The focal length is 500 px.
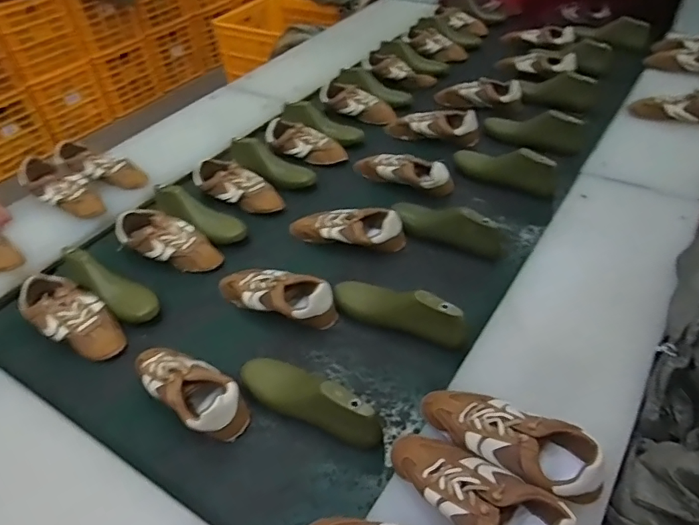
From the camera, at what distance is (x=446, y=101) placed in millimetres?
1513

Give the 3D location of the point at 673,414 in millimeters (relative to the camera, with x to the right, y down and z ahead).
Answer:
(480, 226, 710)

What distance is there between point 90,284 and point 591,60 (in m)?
1.559

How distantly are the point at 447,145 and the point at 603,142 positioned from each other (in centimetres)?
38.0

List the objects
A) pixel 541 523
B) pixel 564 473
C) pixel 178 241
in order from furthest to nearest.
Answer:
pixel 178 241 → pixel 564 473 → pixel 541 523

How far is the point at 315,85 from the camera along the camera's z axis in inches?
61.84

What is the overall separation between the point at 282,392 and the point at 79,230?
671 mm

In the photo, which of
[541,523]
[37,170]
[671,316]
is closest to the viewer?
[541,523]

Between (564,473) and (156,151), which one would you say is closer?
(564,473)

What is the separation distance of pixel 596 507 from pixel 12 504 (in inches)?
29.04

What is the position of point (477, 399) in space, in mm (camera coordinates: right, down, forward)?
(176, 189, 661)

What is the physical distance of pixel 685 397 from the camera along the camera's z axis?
0.695 meters

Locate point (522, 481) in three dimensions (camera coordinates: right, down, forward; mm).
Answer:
(206, 260, 562)

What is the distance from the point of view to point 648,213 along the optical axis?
1026 mm

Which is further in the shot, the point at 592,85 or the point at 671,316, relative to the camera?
the point at 592,85

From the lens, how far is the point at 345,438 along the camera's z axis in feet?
2.262

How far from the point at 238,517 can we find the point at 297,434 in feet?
0.456

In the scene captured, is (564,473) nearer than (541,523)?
No

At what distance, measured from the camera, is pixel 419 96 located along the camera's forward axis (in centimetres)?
158.9

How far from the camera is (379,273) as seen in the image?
98.3 centimetres

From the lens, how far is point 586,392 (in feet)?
2.442

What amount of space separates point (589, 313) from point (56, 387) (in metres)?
0.879

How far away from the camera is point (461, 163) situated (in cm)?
121.8
